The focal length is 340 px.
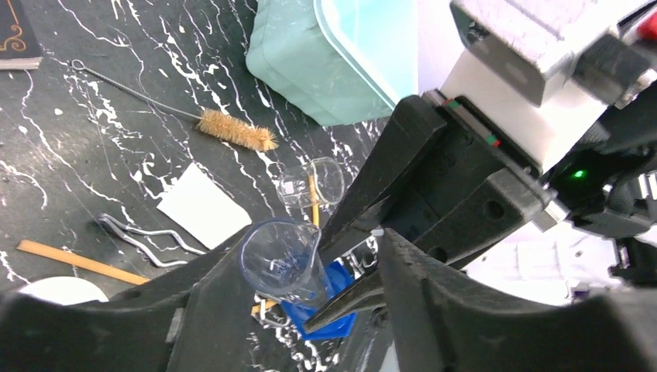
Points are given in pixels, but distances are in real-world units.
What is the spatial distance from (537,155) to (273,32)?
32.2 centimetres

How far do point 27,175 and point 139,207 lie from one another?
8.0 cm

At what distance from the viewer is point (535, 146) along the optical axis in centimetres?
13.3

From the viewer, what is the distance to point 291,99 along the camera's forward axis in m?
0.456

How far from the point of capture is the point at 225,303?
97 millimetres

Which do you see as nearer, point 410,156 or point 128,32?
point 410,156

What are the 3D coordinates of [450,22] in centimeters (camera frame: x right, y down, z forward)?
(24.3, -31.6, 63.1)

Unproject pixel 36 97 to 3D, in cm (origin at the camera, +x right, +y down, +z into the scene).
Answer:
(-21.1, -6.8, 24.4)

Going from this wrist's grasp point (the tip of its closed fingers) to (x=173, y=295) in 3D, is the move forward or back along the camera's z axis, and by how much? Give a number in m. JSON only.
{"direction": "back", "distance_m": 0.078}

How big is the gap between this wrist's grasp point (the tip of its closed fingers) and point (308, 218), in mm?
321

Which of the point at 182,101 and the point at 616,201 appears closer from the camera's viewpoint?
the point at 616,201

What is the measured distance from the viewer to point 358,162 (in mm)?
601

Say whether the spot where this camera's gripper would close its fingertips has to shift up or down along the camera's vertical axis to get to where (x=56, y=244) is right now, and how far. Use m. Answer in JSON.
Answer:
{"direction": "down", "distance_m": 0.022}

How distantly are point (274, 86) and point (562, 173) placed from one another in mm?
330

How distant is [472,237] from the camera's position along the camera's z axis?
138 millimetres

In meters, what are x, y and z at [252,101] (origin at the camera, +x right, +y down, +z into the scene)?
(-0.087, -0.109, 0.416)

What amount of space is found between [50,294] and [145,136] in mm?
145

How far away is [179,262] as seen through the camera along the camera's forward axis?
1.005ft

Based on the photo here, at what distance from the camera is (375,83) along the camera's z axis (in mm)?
373

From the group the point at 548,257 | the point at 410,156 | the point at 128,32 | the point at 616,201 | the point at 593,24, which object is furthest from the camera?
the point at 548,257

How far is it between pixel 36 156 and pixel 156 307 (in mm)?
256

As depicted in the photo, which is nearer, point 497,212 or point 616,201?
point 497,212

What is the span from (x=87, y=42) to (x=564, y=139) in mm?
342

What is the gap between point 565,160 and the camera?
204 millimetres

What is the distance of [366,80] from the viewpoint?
0.371m

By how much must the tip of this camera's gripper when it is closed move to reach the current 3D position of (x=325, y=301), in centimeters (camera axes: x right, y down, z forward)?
(0.4, 4.6, 4.0)

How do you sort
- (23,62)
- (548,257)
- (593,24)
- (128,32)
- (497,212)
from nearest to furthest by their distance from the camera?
1. (593,24)
2. (497,212)
3. (23,62)
4. (128,32)
5. (548,257)
